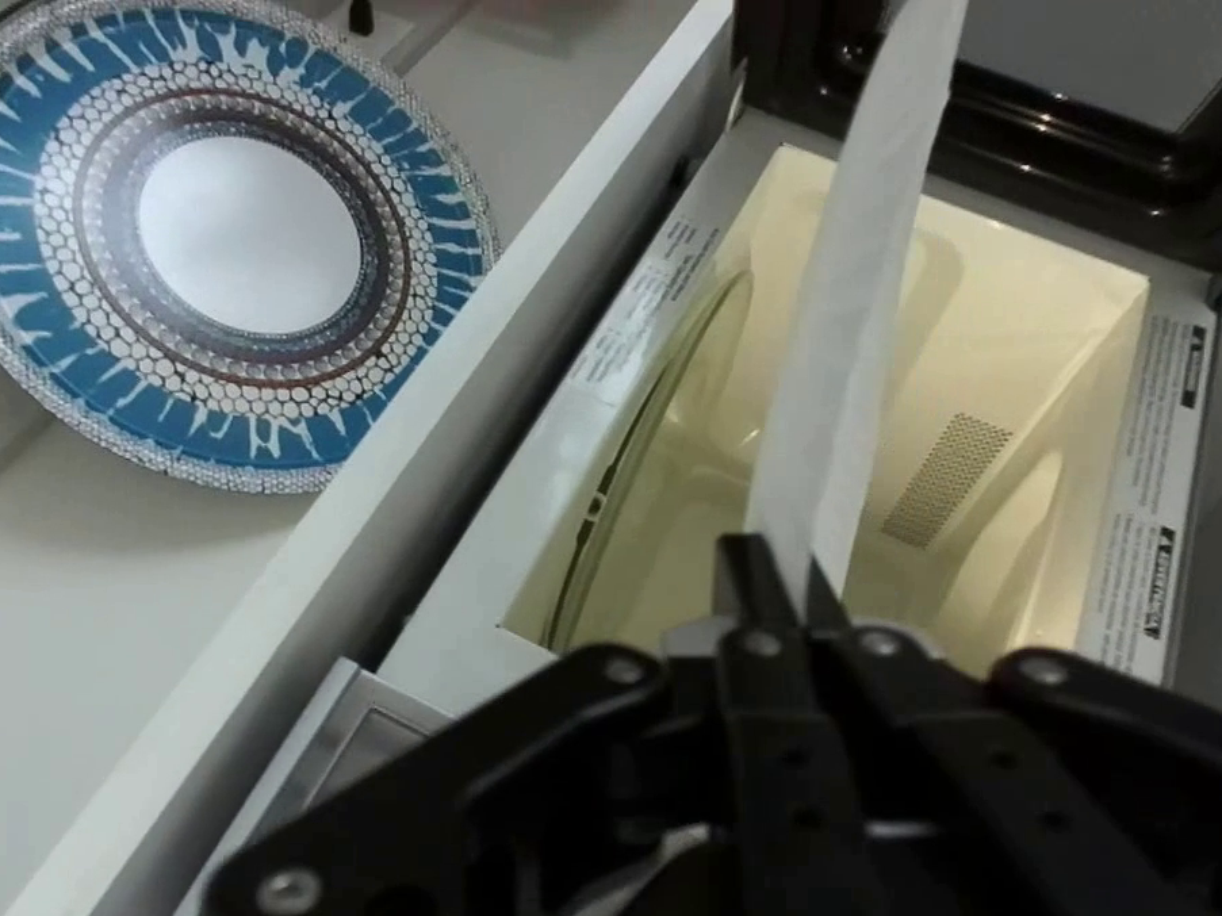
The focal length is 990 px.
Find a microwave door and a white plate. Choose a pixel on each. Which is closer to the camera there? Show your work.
Microwave door: pixel (1057, 177), depth ~ 46.7 cm
White plate: pixel (849, 311), depth ~ 16.8 cm
Depths: 16.8 < 46.7
Closer to the camera: white plate
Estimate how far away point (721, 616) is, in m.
0.15
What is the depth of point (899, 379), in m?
0.61
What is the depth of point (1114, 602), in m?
0.39
